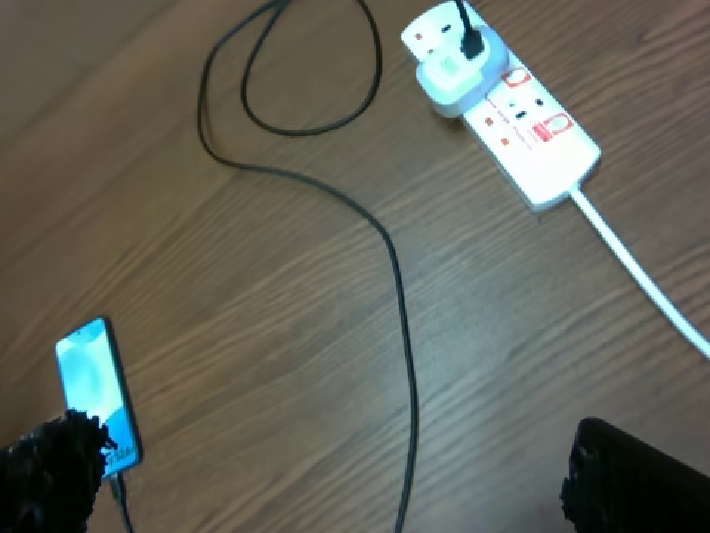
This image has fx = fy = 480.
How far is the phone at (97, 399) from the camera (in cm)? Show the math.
True span ≈ 15.6 cm
Edge pixels: (80, 328), (115, 473)
Span in pixels = √((115 - 80)² + (473 - 328)²) = 149 px
Distance = focal length · true span / span in pixels = 480 · 15.6 / 149 = 50.3 cm
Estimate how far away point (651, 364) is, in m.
0.341
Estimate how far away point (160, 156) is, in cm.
53.6
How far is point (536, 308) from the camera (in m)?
0.374
